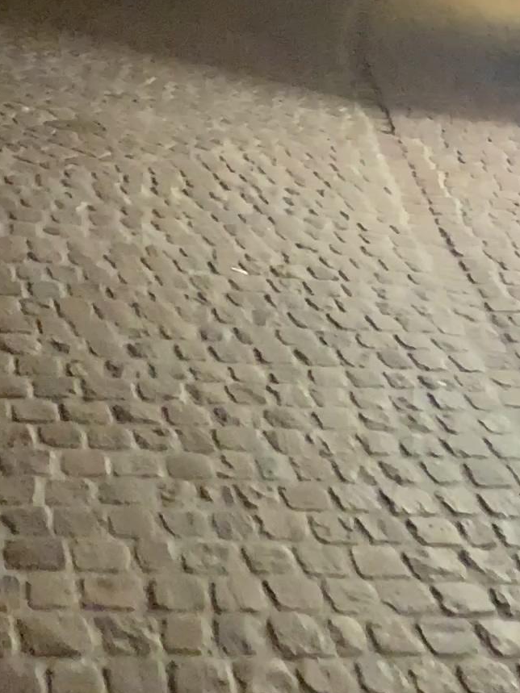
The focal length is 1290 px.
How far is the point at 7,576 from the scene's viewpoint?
218cm

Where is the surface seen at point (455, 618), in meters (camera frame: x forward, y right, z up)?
(2.28, 0.35, -0.49)

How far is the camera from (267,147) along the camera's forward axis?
15.7 feet

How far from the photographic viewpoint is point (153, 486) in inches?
99.9

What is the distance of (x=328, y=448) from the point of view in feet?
9.15

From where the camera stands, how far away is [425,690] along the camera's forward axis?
6.81ft

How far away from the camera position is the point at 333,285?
12.1 feet

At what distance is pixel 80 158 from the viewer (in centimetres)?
431

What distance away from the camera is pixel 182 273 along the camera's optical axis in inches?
141

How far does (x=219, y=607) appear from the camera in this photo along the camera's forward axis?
221 centimetres
